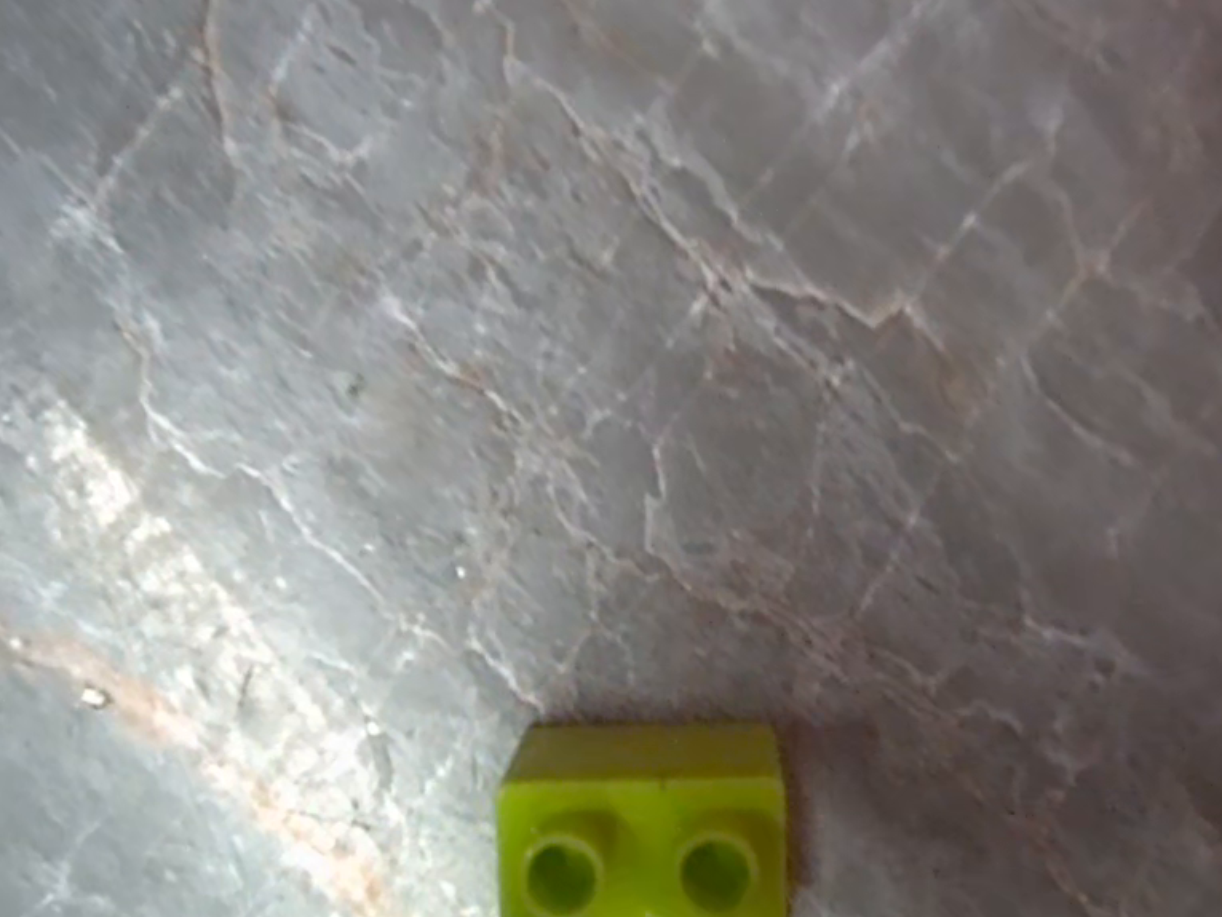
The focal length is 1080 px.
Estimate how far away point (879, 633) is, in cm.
13.5
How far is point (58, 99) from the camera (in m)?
0.130
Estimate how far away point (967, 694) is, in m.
0.135
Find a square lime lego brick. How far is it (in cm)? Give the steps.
Pixel: (639, 818)
Edges: (500, 901), (785, 898)
Size in the image = sqrt((785 - 500)**2 + (901 - 898)**2) = 285 px
True size ~ 3.1 cm
Distance from the camera = focal length * true size / size in the image = 1080 * 3.1 / 285 = 11.7 cm
